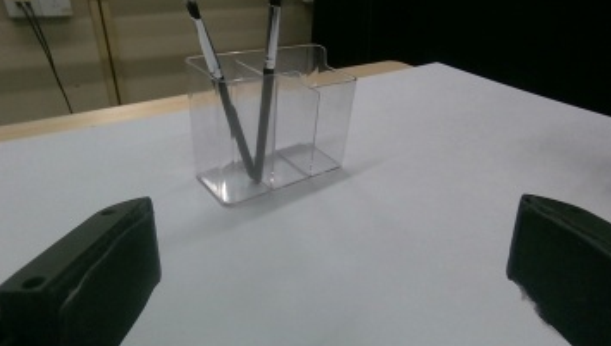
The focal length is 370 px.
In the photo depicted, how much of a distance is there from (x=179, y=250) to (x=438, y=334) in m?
0.168

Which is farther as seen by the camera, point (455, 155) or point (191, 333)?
point (455, 155)

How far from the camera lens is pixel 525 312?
22.8 cm

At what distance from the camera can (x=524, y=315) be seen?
225mm

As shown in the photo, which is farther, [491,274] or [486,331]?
[491,274]

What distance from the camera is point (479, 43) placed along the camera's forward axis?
1.166m

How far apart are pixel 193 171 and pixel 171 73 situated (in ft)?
4.405

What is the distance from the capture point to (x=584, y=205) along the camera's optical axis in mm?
336

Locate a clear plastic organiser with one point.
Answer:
[276, 121]

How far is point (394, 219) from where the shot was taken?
297 mm

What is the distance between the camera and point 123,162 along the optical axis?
330mm

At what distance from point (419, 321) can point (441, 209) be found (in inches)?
4.86

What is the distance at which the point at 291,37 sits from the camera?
186.9cm

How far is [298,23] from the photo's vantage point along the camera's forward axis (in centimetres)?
185.7

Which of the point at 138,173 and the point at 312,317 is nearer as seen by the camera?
the point at 312,317

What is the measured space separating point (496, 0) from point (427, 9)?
25.2 cm

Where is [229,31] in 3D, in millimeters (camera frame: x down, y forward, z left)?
(-612, 1630, 330)

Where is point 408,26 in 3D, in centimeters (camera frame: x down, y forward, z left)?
(-53.3, 138.6, -37.6)
